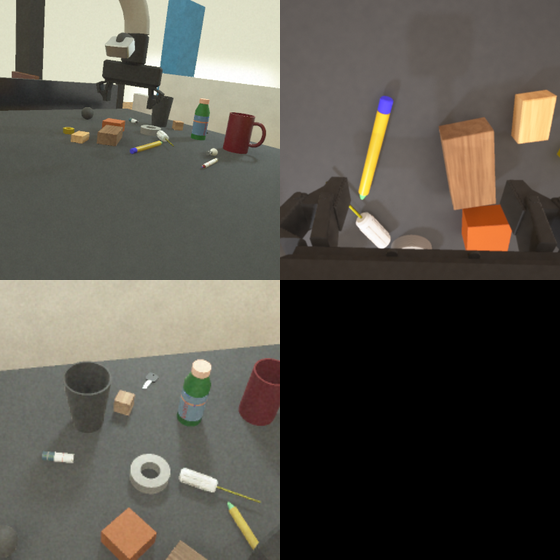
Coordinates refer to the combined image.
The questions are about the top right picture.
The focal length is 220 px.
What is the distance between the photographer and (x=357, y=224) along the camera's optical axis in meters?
0.286

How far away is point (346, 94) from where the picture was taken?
21.5cm

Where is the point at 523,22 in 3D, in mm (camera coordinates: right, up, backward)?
(87, 98, -193)

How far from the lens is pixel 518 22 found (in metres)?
0.192

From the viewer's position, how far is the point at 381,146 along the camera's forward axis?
0.249m

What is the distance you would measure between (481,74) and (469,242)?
8.30 inches

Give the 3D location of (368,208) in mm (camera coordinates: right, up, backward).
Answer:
(-70, -93, -299)

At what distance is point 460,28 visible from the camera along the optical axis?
0.192 meters

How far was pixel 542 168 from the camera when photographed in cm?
27.7

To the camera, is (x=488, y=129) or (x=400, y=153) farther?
(x=400, y=153)

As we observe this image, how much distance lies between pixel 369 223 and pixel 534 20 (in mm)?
281

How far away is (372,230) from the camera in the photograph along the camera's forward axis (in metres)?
0.290

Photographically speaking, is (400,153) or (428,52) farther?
(400,153)

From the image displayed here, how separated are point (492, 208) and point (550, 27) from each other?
21.3 centimetres

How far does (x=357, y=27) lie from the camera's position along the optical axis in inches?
7.32

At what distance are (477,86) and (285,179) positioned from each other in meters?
0.248

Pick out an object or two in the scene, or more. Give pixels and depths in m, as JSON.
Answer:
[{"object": "marker", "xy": [375, 144], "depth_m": 0.232}, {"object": "screwdriver", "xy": [372, 228], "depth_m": 0.290}, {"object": "block", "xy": [469, 162], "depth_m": 0.229}]
